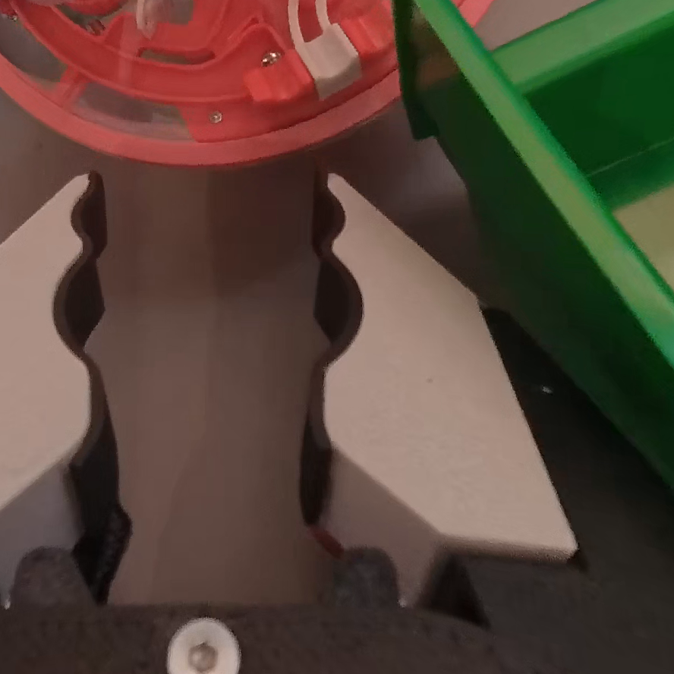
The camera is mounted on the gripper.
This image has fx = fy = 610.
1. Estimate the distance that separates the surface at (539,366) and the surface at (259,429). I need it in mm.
~106 mm
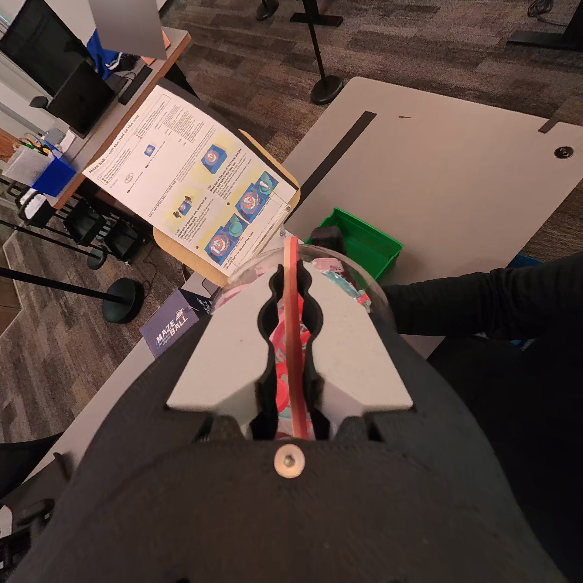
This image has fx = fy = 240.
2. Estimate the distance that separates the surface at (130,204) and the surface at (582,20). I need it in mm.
~2203 mm
